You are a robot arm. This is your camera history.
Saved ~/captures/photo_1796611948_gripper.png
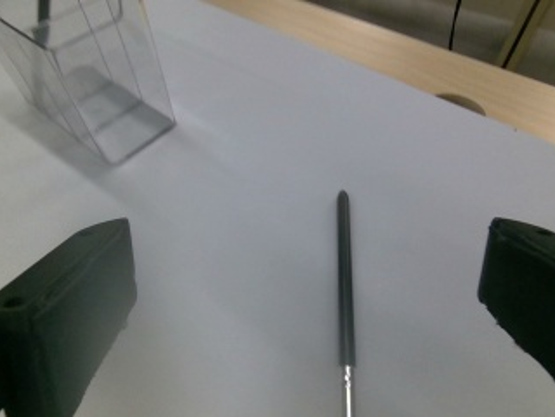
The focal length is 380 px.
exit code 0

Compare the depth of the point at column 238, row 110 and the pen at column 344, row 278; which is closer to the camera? pen at column 344, row 278
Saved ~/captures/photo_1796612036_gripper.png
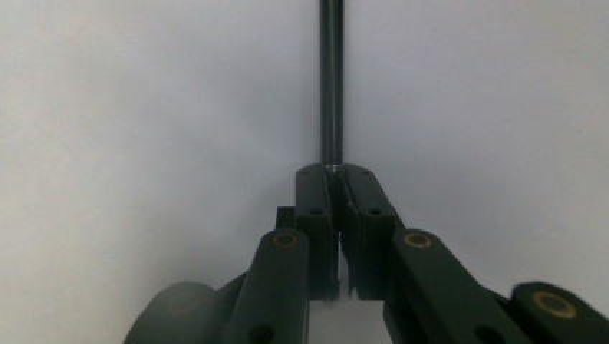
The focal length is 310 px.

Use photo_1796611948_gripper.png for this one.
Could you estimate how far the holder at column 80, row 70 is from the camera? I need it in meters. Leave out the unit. 0.200
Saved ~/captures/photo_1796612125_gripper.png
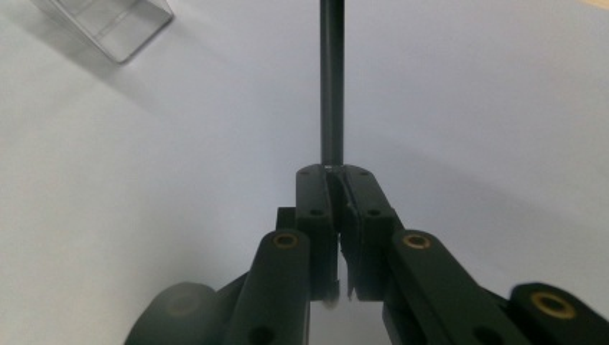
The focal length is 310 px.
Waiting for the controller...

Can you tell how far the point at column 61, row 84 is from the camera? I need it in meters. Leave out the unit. 0.229
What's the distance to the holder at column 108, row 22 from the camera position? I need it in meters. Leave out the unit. 0.240
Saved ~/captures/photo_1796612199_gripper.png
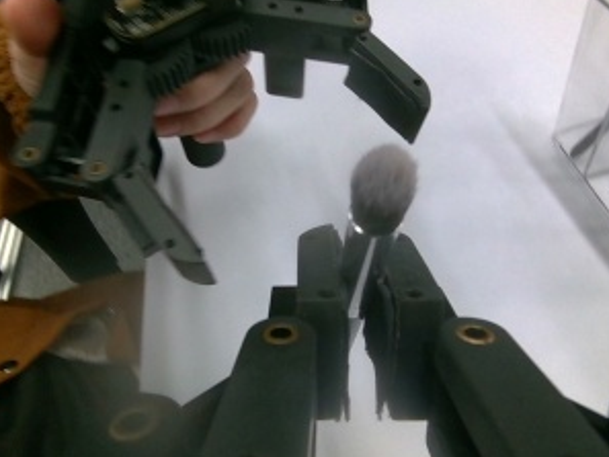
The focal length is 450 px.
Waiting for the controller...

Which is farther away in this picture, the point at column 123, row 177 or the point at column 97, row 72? point at column 97, row 72
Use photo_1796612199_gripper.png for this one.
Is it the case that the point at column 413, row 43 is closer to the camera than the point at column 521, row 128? no
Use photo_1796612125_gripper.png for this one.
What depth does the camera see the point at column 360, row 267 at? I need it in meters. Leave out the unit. 0.075
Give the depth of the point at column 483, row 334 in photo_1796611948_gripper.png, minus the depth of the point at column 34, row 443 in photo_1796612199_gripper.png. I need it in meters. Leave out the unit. -0.128
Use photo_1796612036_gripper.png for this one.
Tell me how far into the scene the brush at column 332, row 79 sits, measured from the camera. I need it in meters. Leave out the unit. 0.092
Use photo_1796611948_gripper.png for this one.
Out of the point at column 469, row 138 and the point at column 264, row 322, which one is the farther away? point at column 469, row 138
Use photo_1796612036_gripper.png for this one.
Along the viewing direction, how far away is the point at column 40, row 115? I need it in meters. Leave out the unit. 0.108
